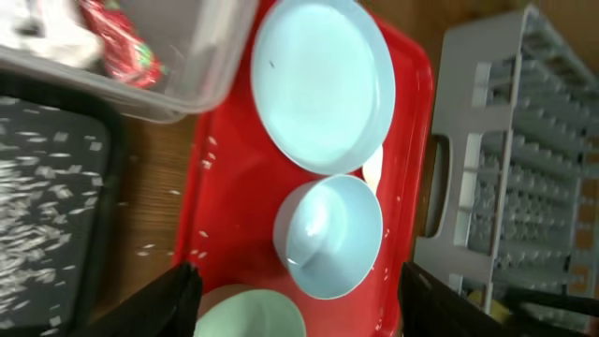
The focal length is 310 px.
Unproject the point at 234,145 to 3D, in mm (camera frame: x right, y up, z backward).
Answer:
(-59, 22, -273)

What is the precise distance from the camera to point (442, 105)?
434mm

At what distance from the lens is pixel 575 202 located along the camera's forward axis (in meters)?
0.66

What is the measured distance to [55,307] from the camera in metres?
0.21

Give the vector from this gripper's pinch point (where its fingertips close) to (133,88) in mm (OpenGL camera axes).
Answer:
(-75, 71, -43)

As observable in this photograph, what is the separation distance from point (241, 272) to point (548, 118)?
0.65m

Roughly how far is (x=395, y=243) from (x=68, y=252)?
353 millimetres

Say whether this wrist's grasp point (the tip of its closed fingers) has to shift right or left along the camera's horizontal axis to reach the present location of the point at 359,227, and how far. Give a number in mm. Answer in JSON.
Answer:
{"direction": "right", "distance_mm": 67}

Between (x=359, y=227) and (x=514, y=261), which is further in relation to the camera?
(x=514, y=261)

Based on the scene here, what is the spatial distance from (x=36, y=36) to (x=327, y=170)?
24.2 centimetres

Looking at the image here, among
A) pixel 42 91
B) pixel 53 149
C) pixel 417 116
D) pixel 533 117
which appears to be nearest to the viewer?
pixel 42 91

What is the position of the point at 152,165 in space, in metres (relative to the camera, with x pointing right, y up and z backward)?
(-0.117, 0.004, -0.239)

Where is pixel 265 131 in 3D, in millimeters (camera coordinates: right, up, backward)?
(-33, 36, -290)

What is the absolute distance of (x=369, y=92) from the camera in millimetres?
359

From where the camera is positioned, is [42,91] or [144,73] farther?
[144,73]

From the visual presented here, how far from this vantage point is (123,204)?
0.23m

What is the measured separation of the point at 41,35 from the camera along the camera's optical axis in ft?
0.57

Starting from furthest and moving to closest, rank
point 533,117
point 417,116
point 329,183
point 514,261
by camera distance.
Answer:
1. point 514,261
2. point 533,117
3. point 417,116
4. point 329,183

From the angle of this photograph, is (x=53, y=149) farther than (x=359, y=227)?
No

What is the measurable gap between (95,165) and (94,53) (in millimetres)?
79

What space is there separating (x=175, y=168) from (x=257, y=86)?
0.10m

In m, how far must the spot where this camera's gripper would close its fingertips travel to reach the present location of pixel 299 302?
0.26

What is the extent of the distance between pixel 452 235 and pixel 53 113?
0.44 metres

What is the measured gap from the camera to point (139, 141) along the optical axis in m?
0.23

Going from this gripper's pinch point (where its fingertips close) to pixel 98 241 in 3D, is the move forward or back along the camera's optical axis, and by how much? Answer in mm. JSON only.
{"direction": "forward", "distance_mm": 115}

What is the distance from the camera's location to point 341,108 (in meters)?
0.34

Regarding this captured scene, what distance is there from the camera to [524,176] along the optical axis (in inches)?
22.49
